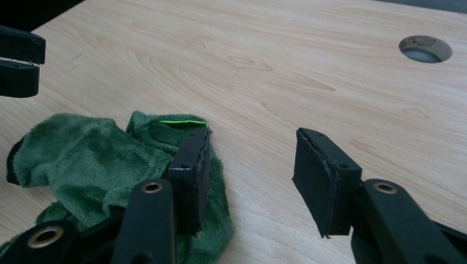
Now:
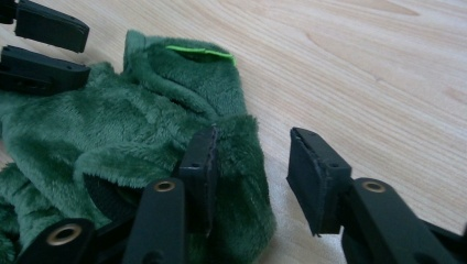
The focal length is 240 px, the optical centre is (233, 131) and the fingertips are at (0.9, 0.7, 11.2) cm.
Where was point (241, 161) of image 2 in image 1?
[210, 187]
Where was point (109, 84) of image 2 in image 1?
[118, 137]
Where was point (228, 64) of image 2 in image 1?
[202, 127]
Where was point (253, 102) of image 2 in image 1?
[225, 153]
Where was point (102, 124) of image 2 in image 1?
[119, 171]
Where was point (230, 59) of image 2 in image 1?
[204, 124]
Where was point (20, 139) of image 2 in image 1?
[62, 187]
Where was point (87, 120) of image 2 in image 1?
[108, 169]
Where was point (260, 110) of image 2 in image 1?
[231, 158]
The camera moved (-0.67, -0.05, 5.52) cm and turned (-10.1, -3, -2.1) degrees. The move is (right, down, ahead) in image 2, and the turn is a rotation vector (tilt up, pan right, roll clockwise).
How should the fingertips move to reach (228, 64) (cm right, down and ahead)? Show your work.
Match in image 1: (202, 127)
Lens distortion: small
Corrected for the turn = (202, 127) rotated by (10.1, 3, 2.1) degrees = (215, 83)
Disparity in y = 83 - 64 = 19 px
Pixels from centre = 83 - 131 = -48 px
Depth = (focal length · move down - pixels from centre · move ahead) / disparity = (240 · (-0.05) - (-48) · 5.52) / 19 = (-12 - (-264.96)) / 19 = 252.96 / 19 = 13.3 cm
Right of the camera = (x - centre x) · depth / focal length = (228 - 233) · 13.3 / 240 = -0.3 cm
Down from the camera = (y - centre y) · depth / focal length = (64 - 131) · 13.3 / 240 = -3.7 cm
From the fingertips = (right, down, depth) - fingertips = (-0.3, -3.7, 13.3) - (0.9, 0.7, 11.2) = (-1.2, -4.4, 2.1) cm
Between the fingers? no
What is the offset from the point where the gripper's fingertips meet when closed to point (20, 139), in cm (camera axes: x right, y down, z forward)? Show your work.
Match in image 1: (62, 187)
Lens distortion: small
Corrected for the turn = (62, 187) rotated by (10.1, 3, 2.1) degrees = (83, 137)
Disparity in x = 83 - 20 = 63 px
Pixels from centre = 83 - 233 = -150 px
Depth = (focal length · move right - pixels from centre · move ahead) / disparity = (240 · (-0.67) - (-150) · 5.52) / 63 = (-160.8 - (-828)) / 63 = 667.2 / 63 = 10.6 cm
Right of the camera = (x - centre x) · depth / focal length = (20 - 233) · 10.6 / 240 = -9.4 cm
Down from the camera = (y - centre y) · depth / focal length = (139 - 131) · 10.6 / 240 = 0.4 cm
From the fingertips = (right, down, depth) - fingertips = (-9.4, 0.4, 10.6) - (0.9, 0.7, 11.2) = (-10.3, -0.3, -0.6) cm
Between the fingers? no
